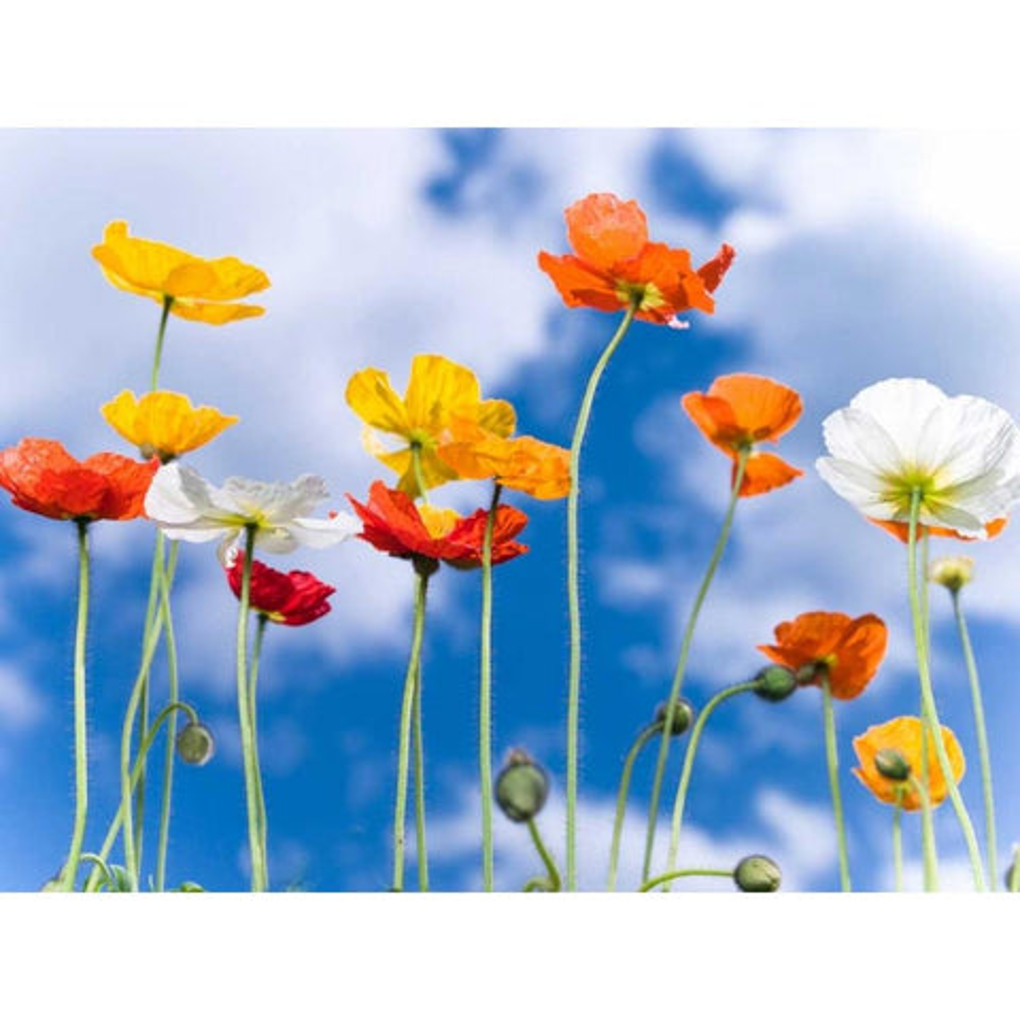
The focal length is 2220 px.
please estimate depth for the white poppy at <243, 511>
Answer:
81.2 cm
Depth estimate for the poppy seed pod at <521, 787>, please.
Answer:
79.2 cm
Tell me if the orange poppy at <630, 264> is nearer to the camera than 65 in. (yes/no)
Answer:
yes
